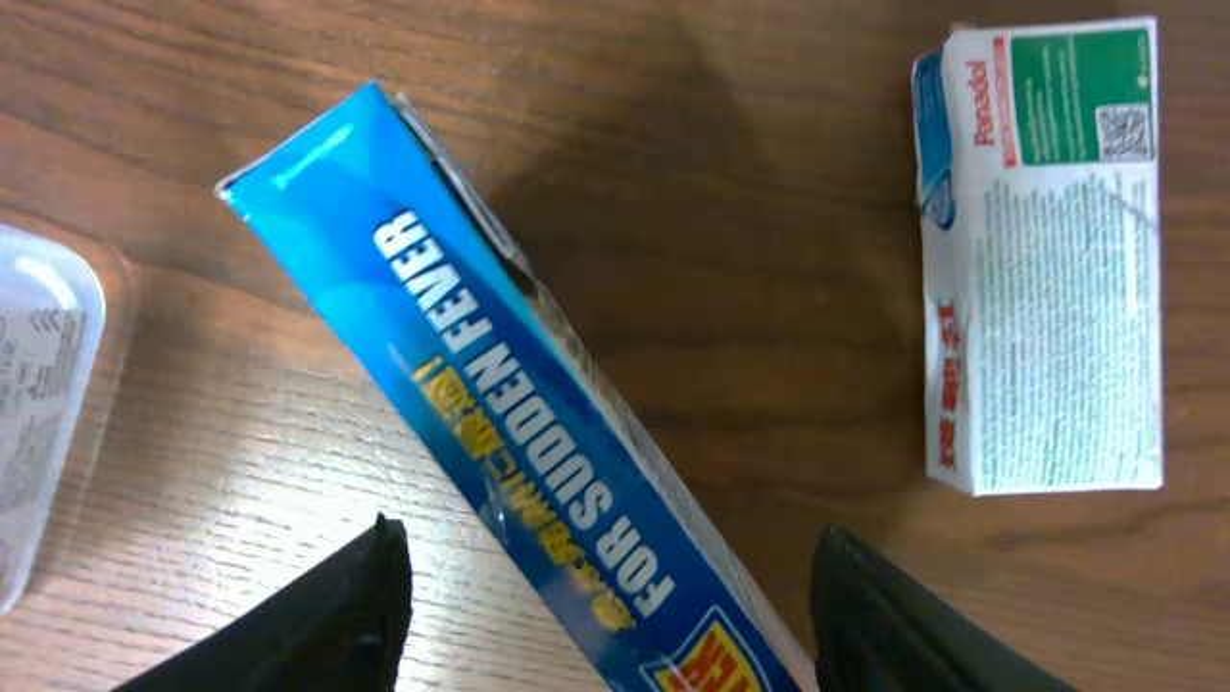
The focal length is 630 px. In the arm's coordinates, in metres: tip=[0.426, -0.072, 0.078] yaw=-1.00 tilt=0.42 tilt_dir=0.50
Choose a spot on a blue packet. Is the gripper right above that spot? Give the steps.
Blue packet: pixel (356, 200)
Spot straight below the gripper: (608, 572)
Gap right in the picture ≈ -0.031 m
Gap up in the picture ≈ 0.051 m
Picture right, in the arm's axes = (cos(yaw), sin(yaw)) = (cos(-1.00), sin(-1.00)) = (0.540, -0.841)
Picture up, in the arm's axes = (-sin(yaw), cos(yaw)) = (0.841, 0.540)
Move = gap right × picture right + gap up × picture up = -0.031 × (0.540, -0.841) + 0.051 × (0.841, 0.540) = (0.026, 0.054) m
Target = tip + move = (0.426, -0.072) + (0.026, 0.054) = (0.452, -0.018) m
Length of the move = √(0.026² + 0.054²) = 0.060 m
Lined up (within 0.02 m)? 0.060 ≥ 0.02, so no
